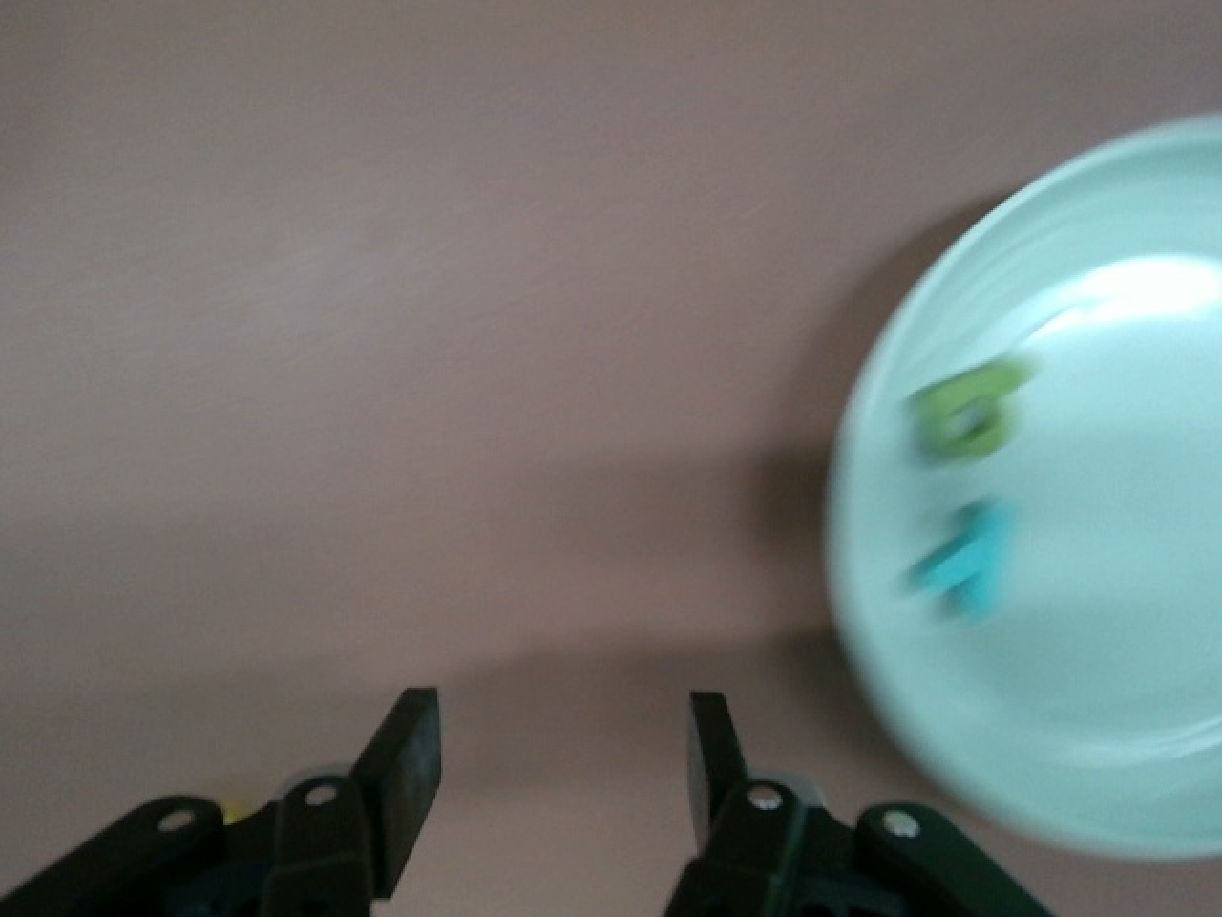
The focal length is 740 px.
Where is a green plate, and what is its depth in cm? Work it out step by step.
Position in the image: (1068, 631)
Endpoints: (1024, 190), (1024, 831)
Size in pixels = 831 - 190 = 641 px
True size ≈ 17.9 cm
Distance from the camera = focal length * true size / size in pixels = 740 * 17.9 / 641 = 20.7 cm
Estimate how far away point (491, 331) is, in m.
0.217
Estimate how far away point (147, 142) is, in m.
0.210
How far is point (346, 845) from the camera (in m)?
0.102
